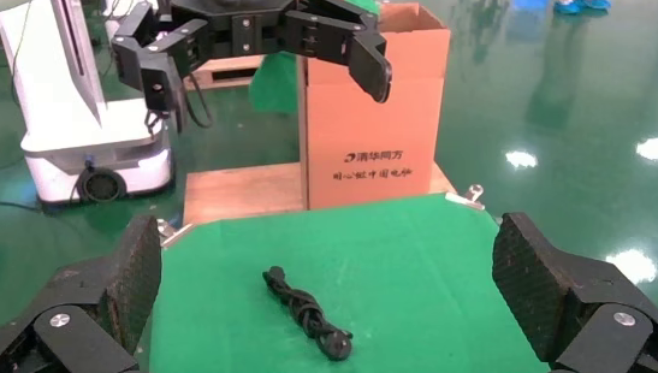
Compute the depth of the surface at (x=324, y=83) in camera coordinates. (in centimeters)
151.6
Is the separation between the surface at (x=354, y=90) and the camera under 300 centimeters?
Yes.
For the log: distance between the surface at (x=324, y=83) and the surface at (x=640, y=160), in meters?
1.640
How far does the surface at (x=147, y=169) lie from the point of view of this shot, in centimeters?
218.8
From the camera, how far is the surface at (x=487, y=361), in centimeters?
69.1
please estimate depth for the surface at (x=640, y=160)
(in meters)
2.383
